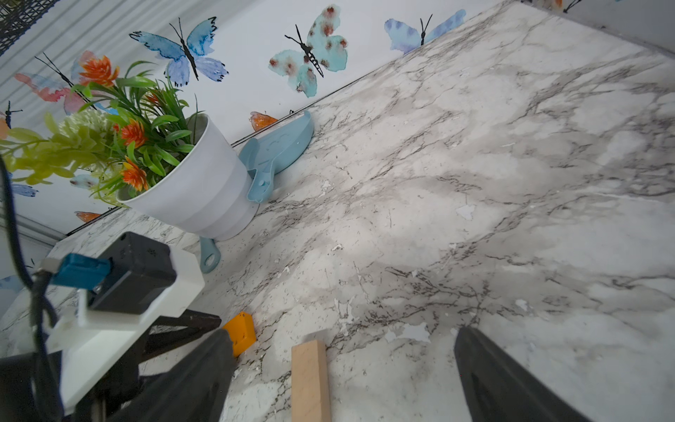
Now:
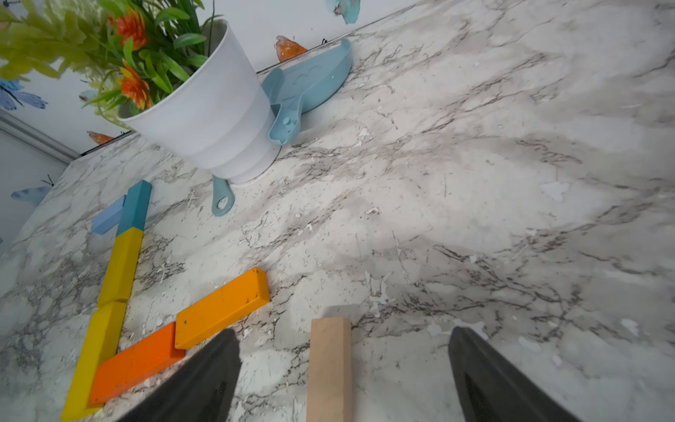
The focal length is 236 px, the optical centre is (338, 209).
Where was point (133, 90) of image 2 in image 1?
[133, 177]
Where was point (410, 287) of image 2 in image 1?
[370, 305]
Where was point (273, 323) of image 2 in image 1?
[260, 359]
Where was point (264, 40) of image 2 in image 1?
[240, 117]
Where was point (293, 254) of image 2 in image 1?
[274, 295]
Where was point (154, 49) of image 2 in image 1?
[150, 144]
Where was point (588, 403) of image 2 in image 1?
hidden
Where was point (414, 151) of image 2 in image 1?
[366, 194]
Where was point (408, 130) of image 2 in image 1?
[360, 178]
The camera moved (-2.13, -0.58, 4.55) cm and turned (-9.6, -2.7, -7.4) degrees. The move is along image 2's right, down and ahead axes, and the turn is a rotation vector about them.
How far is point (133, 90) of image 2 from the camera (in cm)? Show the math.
In image 1: (133, 177)
Lens distortion: small, but non-square pixels can throw off triangulation
Depth ≈ 18.9 cm
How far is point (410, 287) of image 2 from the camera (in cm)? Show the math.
In image 1: (370, 305)
Lens distortion: small, but non-square pixels can throw off triangulation
Depth ≈ 16.5 cm
